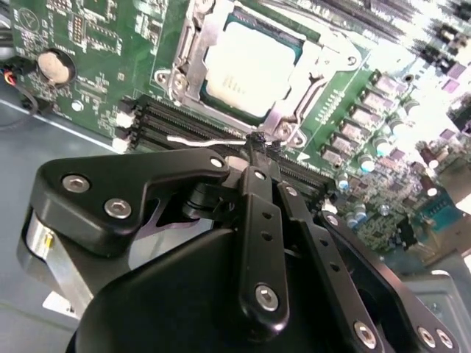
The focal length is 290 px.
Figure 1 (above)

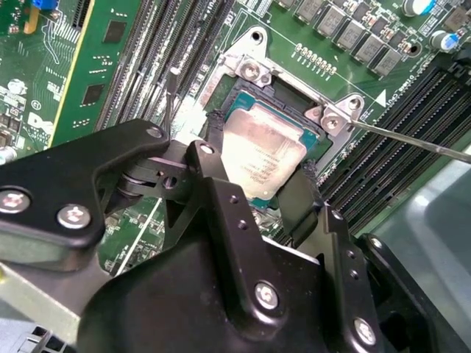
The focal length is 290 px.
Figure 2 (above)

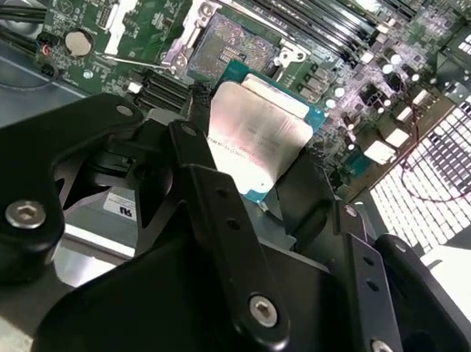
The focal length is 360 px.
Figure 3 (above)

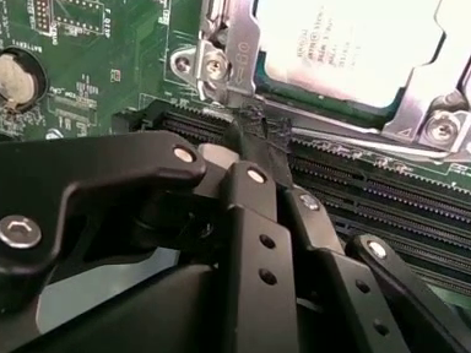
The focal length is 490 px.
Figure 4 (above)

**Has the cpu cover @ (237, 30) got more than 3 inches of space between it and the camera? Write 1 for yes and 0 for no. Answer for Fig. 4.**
1

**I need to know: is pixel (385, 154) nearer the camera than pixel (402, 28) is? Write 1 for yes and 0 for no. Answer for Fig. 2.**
0

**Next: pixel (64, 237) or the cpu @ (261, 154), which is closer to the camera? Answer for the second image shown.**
Pixel (64, 237).

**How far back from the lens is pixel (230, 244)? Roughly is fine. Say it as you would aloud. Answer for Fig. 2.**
Three inches.

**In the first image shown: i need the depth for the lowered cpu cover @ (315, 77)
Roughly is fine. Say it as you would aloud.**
Six inches.

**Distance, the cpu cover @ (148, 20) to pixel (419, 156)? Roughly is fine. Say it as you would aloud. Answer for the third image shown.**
Eleven inches.

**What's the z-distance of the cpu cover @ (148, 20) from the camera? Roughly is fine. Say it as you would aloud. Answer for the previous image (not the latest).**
Eleven inches.

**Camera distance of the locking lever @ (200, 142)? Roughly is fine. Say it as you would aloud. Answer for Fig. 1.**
Eight inches.

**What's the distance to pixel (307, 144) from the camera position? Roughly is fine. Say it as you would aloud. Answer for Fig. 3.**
Six inches.

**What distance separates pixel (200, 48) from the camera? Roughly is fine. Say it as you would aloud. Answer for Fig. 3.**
Eleven inches.

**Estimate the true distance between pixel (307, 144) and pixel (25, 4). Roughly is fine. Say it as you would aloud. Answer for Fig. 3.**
Eleven inches.

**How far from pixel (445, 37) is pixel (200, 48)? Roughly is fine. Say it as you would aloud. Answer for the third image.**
Eight inches.

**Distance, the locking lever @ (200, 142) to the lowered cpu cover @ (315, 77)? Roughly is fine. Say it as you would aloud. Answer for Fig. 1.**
Three inches.

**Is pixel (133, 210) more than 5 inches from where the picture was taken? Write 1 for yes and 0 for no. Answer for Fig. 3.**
1

